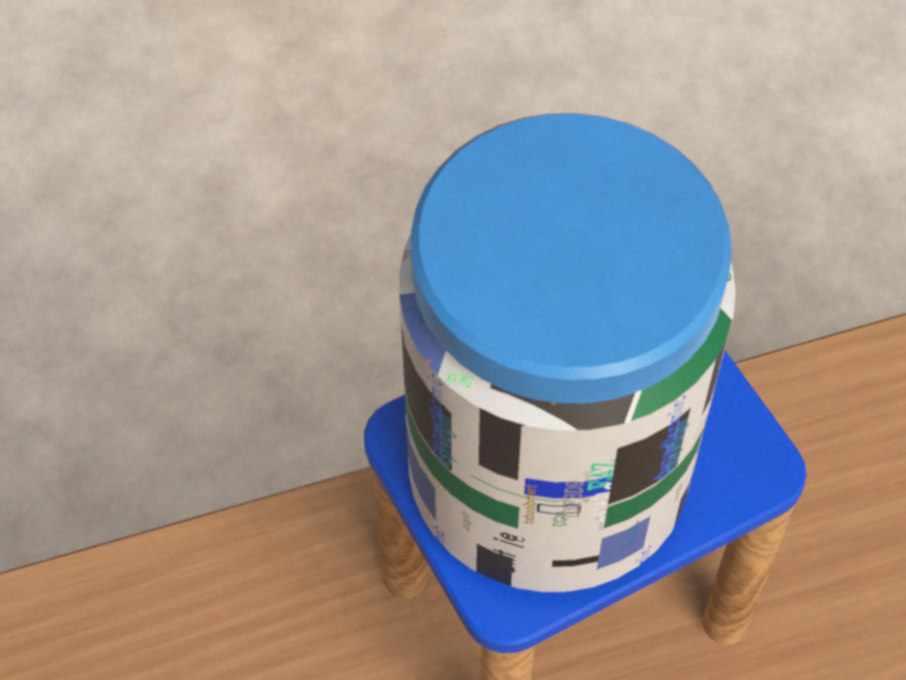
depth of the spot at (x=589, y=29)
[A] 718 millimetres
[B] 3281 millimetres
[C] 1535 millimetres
[C]
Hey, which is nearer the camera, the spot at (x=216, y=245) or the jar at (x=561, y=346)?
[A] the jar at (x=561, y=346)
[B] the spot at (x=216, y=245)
[A]
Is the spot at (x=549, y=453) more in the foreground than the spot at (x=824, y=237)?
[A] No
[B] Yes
[B]
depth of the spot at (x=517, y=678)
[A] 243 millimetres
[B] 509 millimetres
[B]
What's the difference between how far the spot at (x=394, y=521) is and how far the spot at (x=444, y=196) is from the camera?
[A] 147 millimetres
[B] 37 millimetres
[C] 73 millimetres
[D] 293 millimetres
[A]
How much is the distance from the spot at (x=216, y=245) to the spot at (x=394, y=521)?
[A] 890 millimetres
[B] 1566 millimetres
[A]
